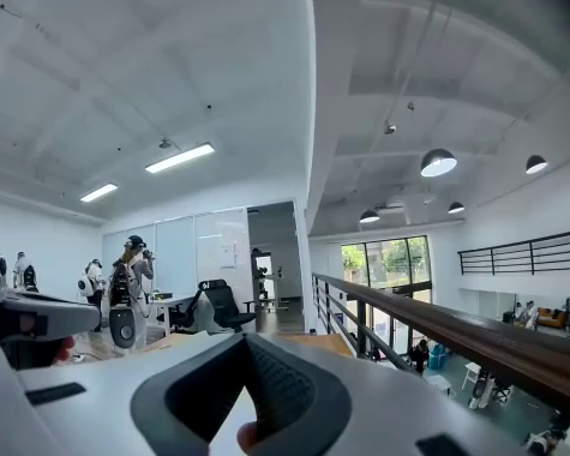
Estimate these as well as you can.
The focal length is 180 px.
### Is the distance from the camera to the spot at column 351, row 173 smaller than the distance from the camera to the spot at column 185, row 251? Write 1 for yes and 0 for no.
0

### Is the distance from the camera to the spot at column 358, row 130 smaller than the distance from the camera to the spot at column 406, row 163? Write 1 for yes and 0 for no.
1

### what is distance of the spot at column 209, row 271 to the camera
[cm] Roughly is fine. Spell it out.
Three hundred six centimetres.

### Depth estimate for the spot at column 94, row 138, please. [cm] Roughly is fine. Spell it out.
One hundred ninety-six centimetres.

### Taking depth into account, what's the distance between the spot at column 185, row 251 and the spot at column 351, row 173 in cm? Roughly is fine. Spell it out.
Four hundred twenty-four centimetres.

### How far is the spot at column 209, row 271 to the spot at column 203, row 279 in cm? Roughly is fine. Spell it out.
Nineteen centimetres.

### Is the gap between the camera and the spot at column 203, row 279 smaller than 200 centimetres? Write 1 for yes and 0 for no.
0

